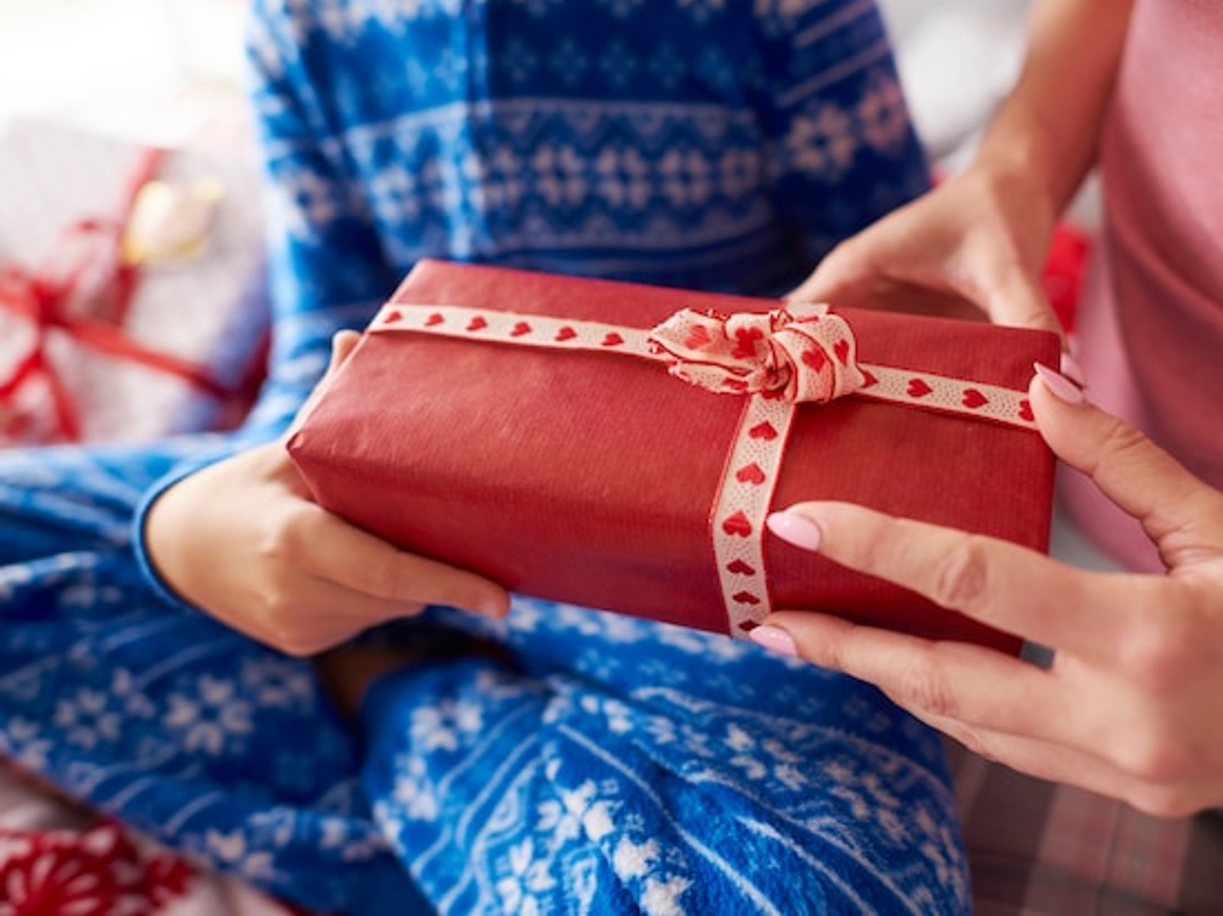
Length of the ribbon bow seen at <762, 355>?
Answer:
0.054 meters
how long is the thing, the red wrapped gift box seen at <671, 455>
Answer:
0.196 meters
